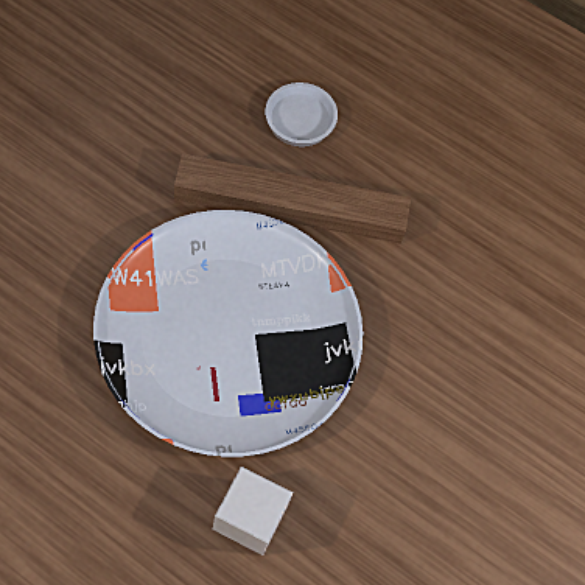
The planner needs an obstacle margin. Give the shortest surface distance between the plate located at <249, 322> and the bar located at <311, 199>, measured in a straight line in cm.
0.9 centimetres
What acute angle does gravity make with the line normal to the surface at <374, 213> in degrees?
0°
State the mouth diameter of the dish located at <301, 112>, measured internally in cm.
5.7 centimetres
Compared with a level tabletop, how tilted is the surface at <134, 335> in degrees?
15°
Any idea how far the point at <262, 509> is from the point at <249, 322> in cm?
17.1 centimetres
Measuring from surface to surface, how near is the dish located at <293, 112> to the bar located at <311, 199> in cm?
4.0 centimetres
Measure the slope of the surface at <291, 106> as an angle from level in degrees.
0°
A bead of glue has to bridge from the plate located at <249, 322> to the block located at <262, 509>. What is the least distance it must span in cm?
1.5 centimetres
